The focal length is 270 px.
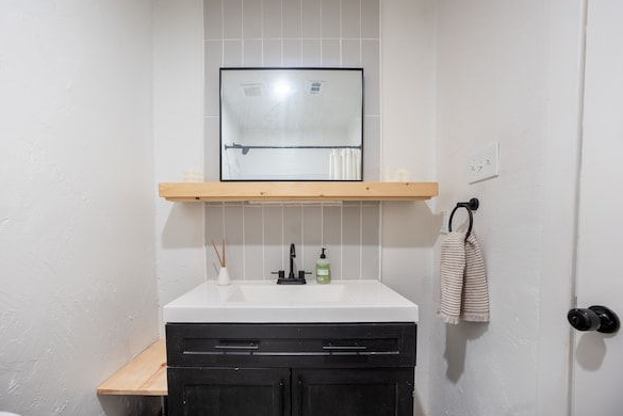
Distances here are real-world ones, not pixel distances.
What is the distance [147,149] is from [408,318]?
1381 mm

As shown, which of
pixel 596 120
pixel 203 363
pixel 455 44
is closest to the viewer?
pixel 596 120

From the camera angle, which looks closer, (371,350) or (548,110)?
(548,110)

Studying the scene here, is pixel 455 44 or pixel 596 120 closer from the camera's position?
pixel 596 120

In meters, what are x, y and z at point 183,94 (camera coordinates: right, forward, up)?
(-0.66, 1.37, 0.58)

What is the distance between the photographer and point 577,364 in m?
0.68

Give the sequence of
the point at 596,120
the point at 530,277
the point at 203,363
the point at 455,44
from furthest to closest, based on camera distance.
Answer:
1. the point at 455,44
2. the point at 203,363
3. the point at 530,277
4. the point at 596,120

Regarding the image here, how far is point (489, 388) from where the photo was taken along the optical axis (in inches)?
38.1

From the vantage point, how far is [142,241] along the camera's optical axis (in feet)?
4.16

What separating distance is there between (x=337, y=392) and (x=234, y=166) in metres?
1.05

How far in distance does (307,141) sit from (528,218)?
3.03 feet

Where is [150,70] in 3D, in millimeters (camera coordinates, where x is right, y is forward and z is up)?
(-811, 1338, 688)

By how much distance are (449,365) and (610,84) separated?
1151 mm

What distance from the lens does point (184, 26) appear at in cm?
137

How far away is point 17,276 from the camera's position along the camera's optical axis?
0.72 m

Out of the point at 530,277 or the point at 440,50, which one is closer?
the point at 530,277

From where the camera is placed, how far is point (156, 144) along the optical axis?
1374 mm

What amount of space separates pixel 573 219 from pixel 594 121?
230 mm

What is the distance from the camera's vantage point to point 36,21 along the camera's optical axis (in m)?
0.78

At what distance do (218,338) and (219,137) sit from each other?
3.05 ft

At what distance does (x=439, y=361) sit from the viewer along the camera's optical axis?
133 cm

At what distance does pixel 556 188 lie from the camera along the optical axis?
710mm

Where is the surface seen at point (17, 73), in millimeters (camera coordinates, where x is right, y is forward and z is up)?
(-809, 722, 370)
